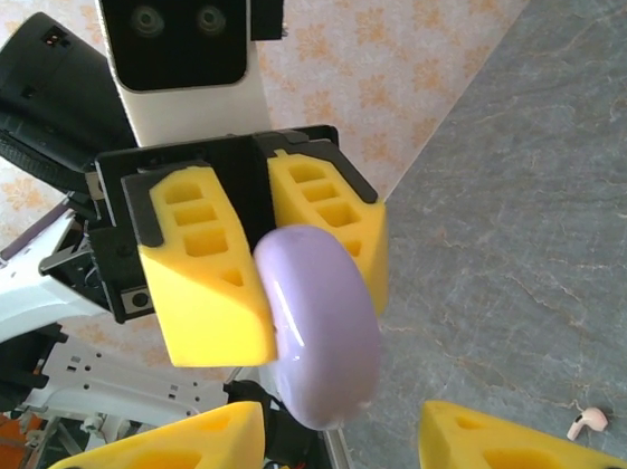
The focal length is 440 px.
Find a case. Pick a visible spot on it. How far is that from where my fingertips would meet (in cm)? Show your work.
Where the fingertips would meet: at (341, 420), depth ~ 9.3 cm
Case: at (319, 322), depth ~ 8.6 cm
Ahead = object depth - fingertip depth = 8.6 - 9.3 = -0.7 cm
Right of the fingertips ~ -0.4 cm
Down from the fingertips ~ -2.2 cm
Total distance = sqrt(ahead**2 + right**2 + down**2) = sqrt((-0.7)**2 + (-0.4)**2 + (-2.2)**2) = 2.3 cm
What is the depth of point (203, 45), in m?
0.134
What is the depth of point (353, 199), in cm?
12.9
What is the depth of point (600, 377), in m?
0.336
